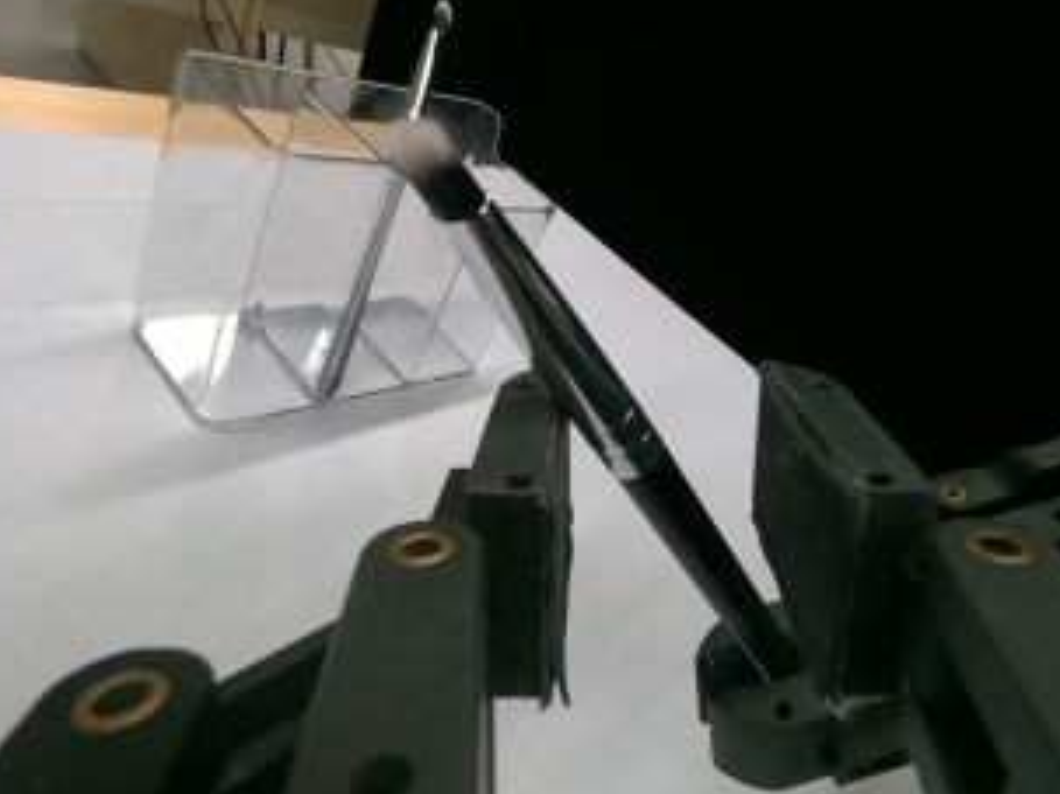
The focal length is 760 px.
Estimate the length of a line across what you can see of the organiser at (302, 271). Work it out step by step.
True size ~ 12.1 cm
Opposite edges: (299, 411), (355, 77)
Size in pixels = sqrt((355 - 299)**2 + (411 - 77)**2) = 339 px
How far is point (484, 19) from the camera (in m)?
1.175
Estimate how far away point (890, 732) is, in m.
0.129
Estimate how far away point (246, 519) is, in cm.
22.5
